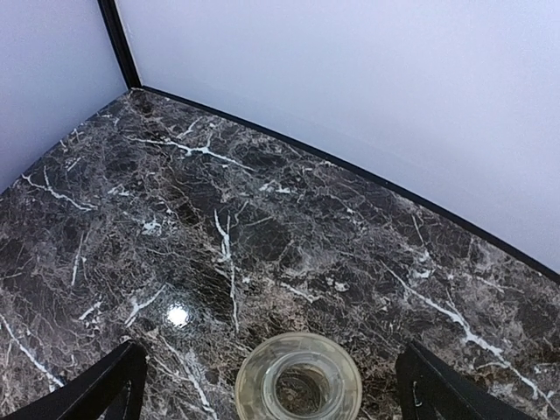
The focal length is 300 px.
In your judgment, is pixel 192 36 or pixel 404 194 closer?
pixel 404 194

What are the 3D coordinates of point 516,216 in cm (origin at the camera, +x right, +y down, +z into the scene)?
(34.2, 0.8, 32.2)

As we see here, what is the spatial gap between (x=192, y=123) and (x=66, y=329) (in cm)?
40.7

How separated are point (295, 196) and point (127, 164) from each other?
299mm

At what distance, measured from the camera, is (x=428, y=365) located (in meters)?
0.074

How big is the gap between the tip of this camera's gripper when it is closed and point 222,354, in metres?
0.226

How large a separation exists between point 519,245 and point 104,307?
1.927 ft

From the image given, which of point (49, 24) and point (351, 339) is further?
point (49, 24)

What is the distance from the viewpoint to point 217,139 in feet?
1.636

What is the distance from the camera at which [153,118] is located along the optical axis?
55.7cm

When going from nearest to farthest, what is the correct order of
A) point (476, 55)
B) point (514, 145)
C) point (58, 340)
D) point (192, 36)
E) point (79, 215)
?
point (476, 55) < point (514, 145) < point (58, 340) < point (79, 215) < point (192, 36)

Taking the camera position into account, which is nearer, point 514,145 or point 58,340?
point 514,145

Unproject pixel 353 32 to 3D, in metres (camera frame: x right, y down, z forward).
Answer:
(0.101, -0.218, 0.314)

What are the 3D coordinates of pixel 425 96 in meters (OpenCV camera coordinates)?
(0.187, -0.139, 0.314)

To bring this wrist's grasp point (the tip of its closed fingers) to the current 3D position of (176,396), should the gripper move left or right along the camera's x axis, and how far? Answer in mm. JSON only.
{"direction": "left", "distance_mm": 100}

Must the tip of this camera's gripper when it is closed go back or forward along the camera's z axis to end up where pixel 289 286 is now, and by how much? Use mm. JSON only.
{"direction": "forward", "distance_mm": 241}

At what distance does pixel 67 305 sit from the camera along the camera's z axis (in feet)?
1.059

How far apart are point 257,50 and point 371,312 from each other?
40.2 cm

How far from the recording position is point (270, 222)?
389 mm

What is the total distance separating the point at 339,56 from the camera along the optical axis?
0.350 m

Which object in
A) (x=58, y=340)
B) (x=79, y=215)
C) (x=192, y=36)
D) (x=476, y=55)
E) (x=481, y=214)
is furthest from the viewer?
(x=192, y=36)

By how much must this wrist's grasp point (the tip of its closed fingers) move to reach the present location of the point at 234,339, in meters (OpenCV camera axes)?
(-0.040, 0.085, 0.206)

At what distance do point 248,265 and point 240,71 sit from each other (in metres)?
0.327

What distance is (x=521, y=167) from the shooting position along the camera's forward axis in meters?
0.280

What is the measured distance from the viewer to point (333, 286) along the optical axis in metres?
0.331

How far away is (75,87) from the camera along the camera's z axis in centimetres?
56.9

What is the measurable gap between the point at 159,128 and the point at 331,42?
0.354 metres
